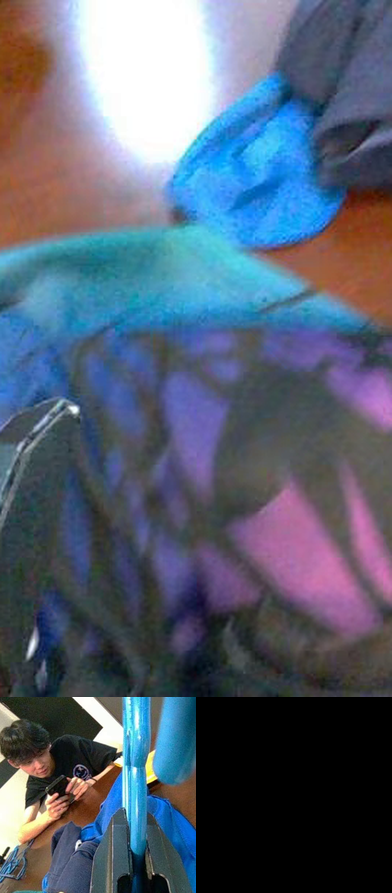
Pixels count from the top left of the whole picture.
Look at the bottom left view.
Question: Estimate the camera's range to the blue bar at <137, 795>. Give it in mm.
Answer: 70

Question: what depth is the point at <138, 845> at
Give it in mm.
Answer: 72

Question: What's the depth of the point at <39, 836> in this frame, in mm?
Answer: 867

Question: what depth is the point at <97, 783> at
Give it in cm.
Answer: 66.6

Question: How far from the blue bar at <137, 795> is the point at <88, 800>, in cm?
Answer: 55.8

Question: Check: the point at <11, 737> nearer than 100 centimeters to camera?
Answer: Yes

